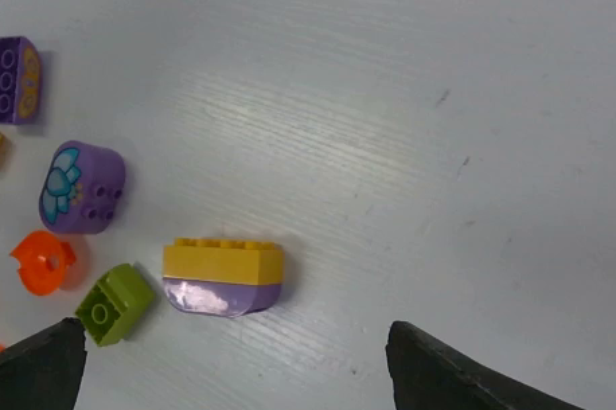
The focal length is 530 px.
Q: To touch the purple brick at (15, 78) and then the green brick at (114, 304), should the gripper travel to the left or right?
A: right
Q: Should a gripper that must stay clear of the yellow-and-purple brick at (222, 276) avoid moving left from the purple brick at (15, 78), as seen by the camera?
A: no
Q: Sweeping your eyes left to right across the picture, which one do you see second, the yellow-and-purple brick at (222, 276) or the green brick at (114, 304)?
A: the yellow-and-purple brick
